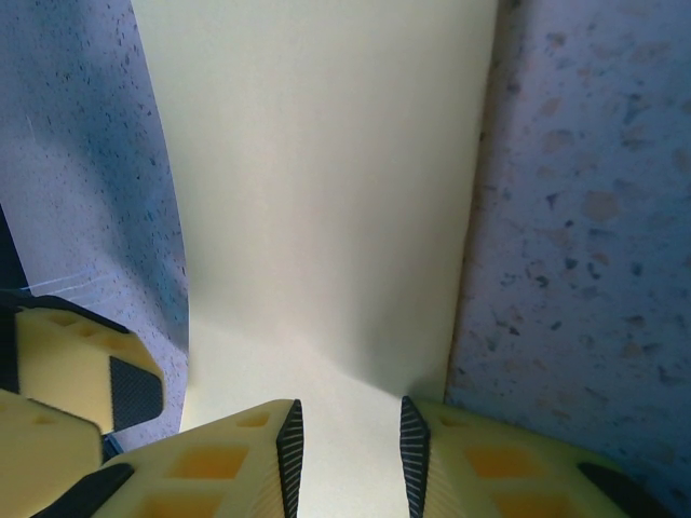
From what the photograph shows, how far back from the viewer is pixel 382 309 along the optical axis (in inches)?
3.52

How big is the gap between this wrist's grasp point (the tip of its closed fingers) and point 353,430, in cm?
2.0

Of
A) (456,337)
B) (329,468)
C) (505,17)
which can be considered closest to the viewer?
(505,17)

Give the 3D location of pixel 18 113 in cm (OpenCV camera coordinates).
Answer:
(-24.0, -10.9, 30.5)

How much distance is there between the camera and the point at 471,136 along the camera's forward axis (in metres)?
0.065

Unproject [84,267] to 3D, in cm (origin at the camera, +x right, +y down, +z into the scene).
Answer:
(-18.2, 0.3, 29.1)

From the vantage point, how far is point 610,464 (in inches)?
2.49

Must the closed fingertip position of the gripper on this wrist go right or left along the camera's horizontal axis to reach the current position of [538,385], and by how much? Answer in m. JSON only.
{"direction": "right", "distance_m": 0.030}

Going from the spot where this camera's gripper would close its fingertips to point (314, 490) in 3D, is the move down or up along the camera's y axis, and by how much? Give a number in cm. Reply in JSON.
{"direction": "down", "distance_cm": 3.9}

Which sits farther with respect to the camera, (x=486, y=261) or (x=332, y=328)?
(x=332, y=328)

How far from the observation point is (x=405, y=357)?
0.089 metres

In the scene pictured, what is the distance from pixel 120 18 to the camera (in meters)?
0.142

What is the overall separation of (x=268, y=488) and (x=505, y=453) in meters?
0.038

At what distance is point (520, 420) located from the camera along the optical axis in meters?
0.074

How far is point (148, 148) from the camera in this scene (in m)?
0.155

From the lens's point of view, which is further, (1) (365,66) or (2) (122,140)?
(2) (122,140)

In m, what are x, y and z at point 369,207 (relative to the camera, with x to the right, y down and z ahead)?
(0.004, -0.011, 0.083)

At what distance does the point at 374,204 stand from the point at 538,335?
1.47 inches

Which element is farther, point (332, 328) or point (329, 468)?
point (329, 468)

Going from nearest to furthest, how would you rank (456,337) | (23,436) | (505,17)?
(505,17) < (456,337) < (23,436)

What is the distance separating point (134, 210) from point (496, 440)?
0.567 feet

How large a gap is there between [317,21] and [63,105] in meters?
0.202

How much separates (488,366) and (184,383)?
172 millimetres

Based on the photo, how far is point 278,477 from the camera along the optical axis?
6.8 centimetres

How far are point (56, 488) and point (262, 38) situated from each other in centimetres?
12.3

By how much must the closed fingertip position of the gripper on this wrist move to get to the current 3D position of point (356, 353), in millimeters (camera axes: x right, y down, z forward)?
(1, -13, 7)

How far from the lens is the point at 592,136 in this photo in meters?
0.054
